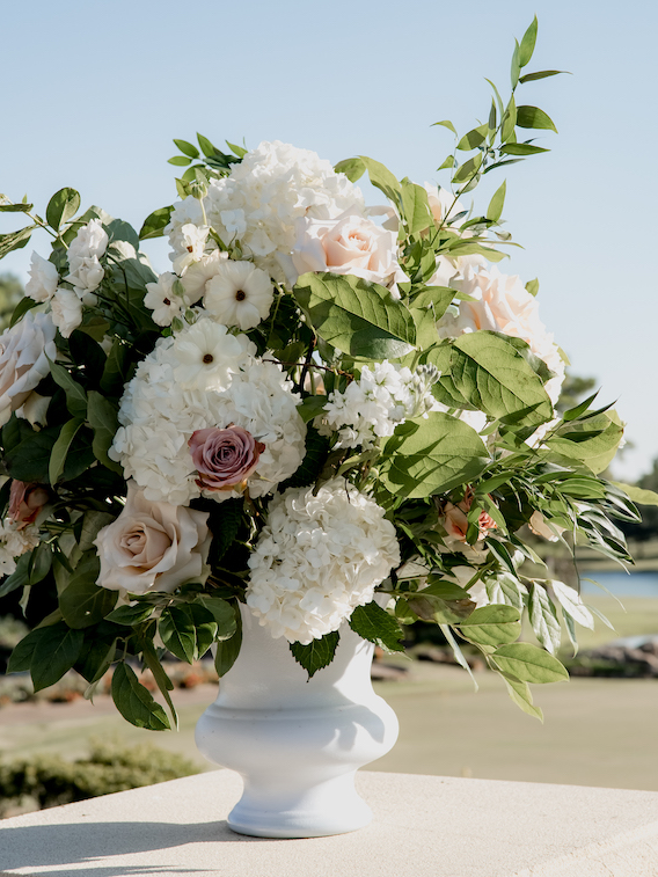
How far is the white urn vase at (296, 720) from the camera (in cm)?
136.6
